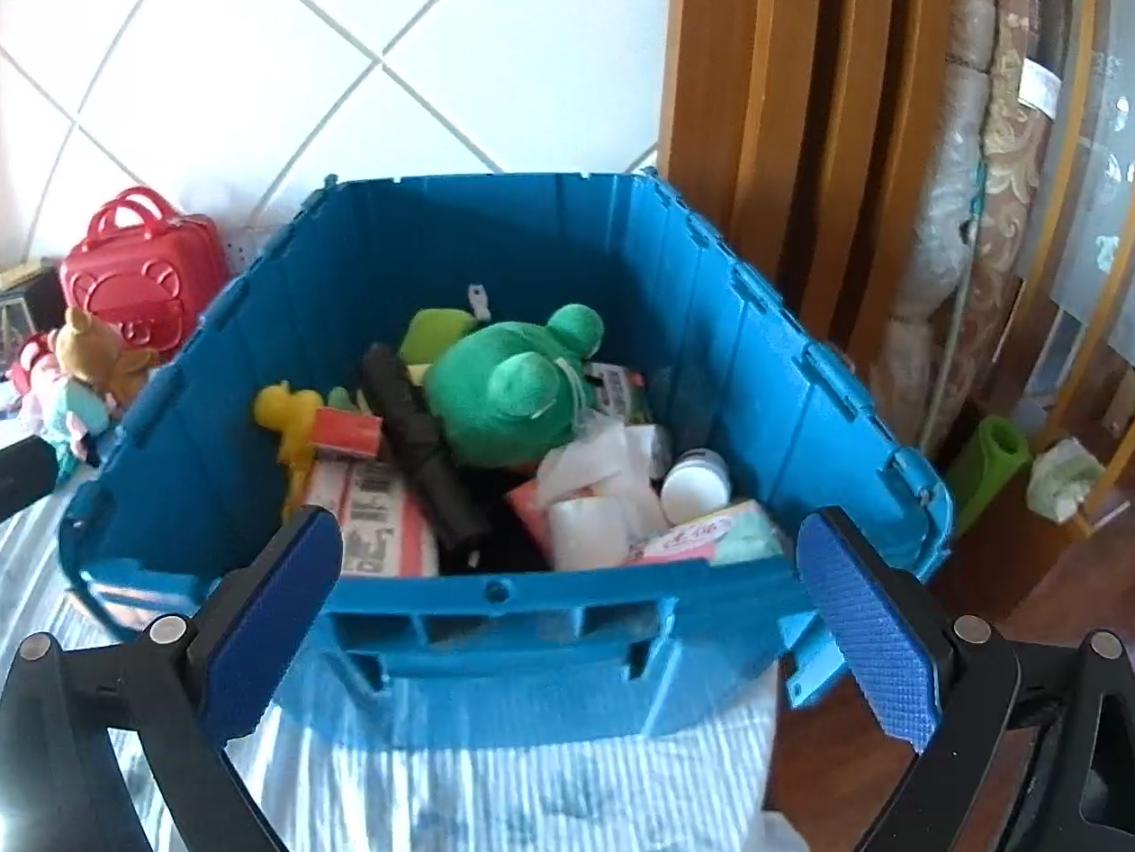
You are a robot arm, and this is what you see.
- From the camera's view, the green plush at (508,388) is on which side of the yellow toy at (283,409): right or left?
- right
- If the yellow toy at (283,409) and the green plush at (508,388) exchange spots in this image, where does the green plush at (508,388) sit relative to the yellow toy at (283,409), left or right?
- left
